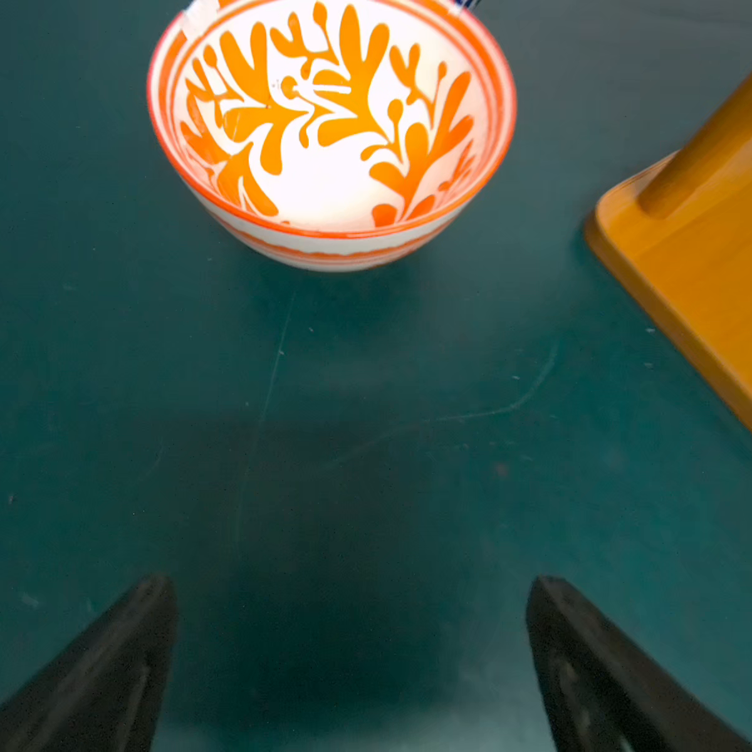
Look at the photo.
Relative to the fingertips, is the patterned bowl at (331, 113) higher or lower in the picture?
Higher.
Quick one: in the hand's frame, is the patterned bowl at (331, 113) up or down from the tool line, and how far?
0.096 m up.
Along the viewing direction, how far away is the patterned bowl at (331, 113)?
0.176 m.
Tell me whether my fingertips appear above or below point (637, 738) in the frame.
Above.
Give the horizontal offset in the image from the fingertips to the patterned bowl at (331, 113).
0.009 m left.
